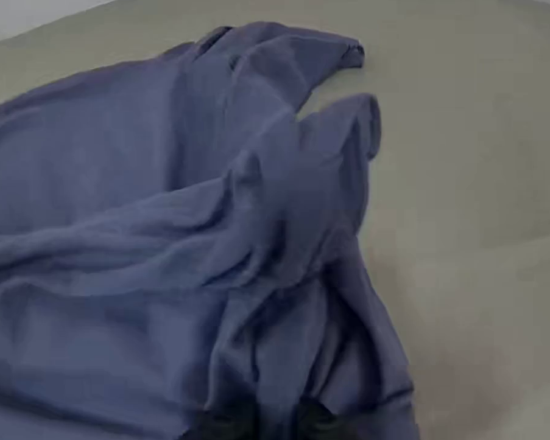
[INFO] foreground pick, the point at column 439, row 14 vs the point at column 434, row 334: the point at column 434, row 334
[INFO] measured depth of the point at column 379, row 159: 8 in
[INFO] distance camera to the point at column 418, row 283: 6 in
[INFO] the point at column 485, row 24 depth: 14 in
